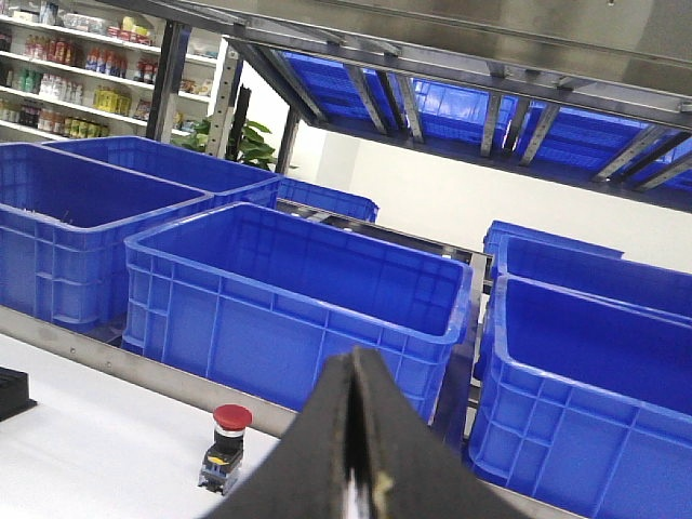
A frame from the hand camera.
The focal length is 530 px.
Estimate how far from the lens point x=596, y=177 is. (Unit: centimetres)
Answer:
217.7 cm
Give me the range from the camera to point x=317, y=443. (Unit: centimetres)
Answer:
7.8 cm
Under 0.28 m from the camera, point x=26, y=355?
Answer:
No
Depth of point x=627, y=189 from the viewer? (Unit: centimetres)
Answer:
216.8 cm
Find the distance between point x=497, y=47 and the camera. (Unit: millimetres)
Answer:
591 mm
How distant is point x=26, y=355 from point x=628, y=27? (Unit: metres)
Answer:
0.796 m
